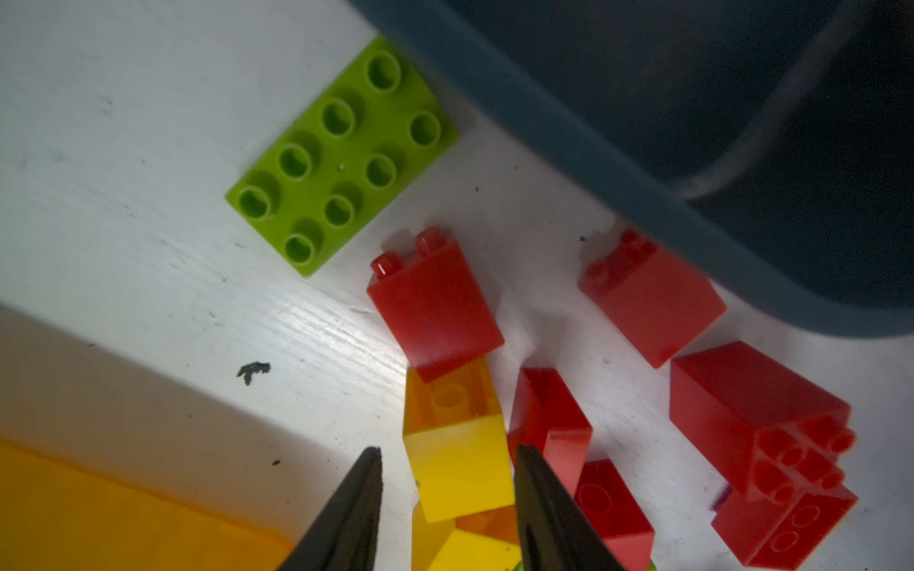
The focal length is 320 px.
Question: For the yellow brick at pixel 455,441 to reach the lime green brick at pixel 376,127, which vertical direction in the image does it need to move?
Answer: up

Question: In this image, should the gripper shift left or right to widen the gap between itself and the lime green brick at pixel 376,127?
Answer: right

